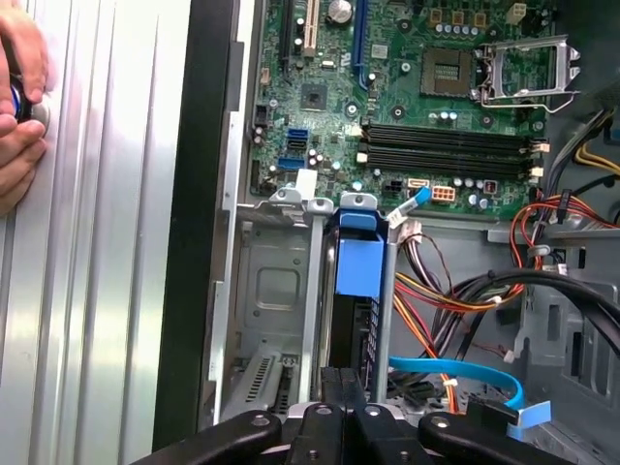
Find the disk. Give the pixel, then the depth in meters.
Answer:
[358, 270], 0.182 meters

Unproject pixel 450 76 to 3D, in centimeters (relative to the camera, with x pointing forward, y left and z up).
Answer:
(32.5, -12.0, 13.8)

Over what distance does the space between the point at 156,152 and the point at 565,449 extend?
1.225 feet

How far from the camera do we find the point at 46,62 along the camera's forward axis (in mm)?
346

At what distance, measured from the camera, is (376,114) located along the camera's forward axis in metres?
0.326

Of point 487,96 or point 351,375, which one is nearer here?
point 351,375

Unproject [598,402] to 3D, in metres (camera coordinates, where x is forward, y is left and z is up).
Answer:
(0.243, -0.185, -0.106)

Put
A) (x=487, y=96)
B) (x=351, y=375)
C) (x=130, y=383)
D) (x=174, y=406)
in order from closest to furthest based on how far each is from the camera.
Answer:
(x=351, y=375) < (x=174, y=406) < (x=487, y=96) < (x=130, y=383)

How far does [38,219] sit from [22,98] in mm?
105

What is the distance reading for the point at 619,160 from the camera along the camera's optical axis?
1.092 ft

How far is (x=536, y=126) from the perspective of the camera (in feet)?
1.058

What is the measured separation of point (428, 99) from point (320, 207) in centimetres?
20.3

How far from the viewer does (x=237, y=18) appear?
0.568ft

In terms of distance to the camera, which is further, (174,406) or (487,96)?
(487,96)

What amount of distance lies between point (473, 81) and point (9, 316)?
461 millimetres

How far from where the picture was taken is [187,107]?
6.56 inches

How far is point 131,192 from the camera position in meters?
0.345

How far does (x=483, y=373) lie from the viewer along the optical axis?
0.659 ft
